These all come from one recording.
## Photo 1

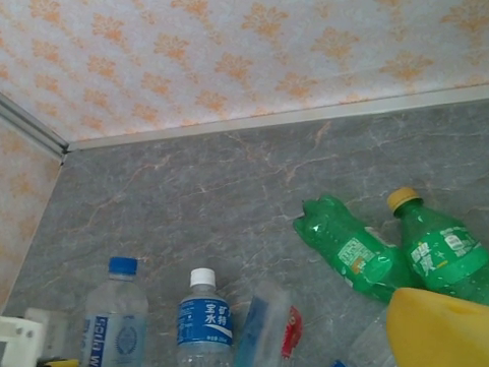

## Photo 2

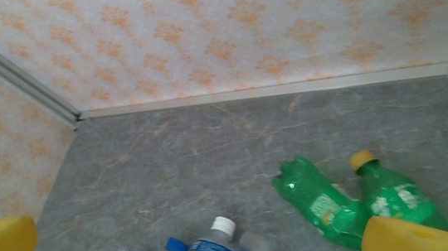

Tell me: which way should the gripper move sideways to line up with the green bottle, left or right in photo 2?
Right.
